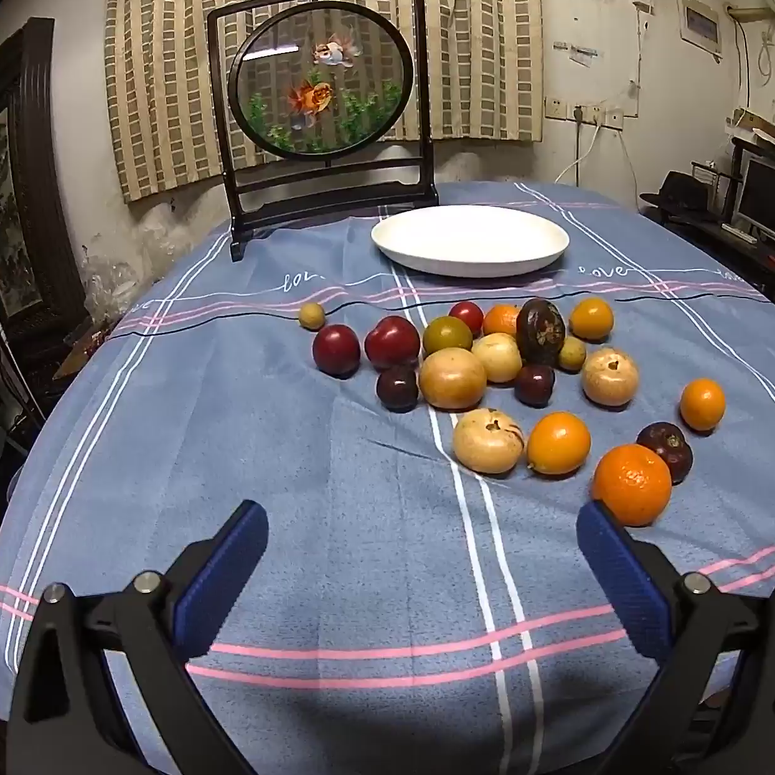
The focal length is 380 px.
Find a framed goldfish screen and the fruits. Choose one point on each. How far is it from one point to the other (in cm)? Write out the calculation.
Framed goldfish screen: pixel (322, 79), depth ~ 44.9 cm
Fruits: pixel (478, 375), depth ~ 25.4 cm
Offset across the image ~ 53.0 cm
Depth offset = 44.9 - 25.4 = 19.5 cm
Total distance = sqrt(offset across the image**2 + depth offset**2) = sqrt(53.0**2 + 19.5**2) = 56.5 cm
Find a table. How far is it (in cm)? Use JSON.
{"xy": [297, 472], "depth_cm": 22.3}
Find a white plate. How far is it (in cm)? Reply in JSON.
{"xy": [471, 241], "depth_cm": 50.2}
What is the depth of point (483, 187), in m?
0.730
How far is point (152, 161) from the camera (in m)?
0.863
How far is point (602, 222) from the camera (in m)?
0.564
